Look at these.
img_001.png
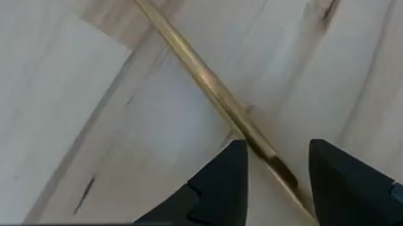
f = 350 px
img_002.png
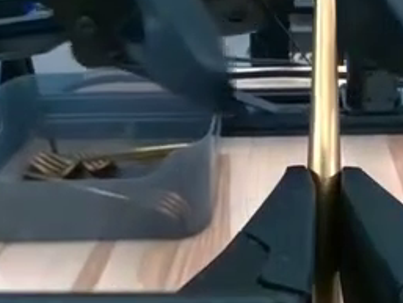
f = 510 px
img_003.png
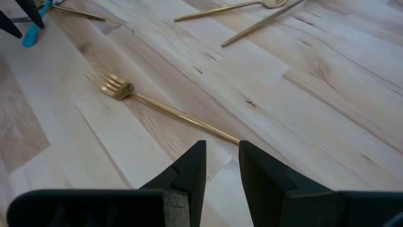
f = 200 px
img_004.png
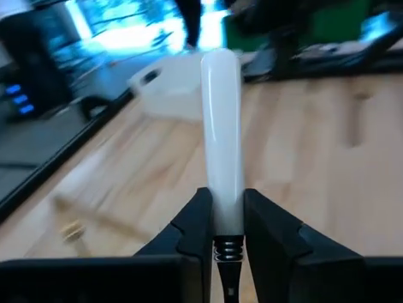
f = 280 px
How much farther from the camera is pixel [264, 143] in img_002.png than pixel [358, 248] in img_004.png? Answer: 25.3 centimeters.
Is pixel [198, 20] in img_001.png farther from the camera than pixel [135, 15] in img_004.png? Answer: Nope.
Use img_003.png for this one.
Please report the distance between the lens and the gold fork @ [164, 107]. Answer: 22.9 centimeters.
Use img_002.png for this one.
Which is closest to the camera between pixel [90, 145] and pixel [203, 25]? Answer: Pixel [203, 25].
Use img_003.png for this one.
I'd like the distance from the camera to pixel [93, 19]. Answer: 33.0 centimeters.
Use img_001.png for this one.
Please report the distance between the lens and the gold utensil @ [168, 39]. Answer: 11.5 centimeters.
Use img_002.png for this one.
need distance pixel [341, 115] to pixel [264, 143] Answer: 8.3 centimeters.
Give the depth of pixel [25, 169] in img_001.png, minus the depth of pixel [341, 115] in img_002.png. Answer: -38.4 centimeters.
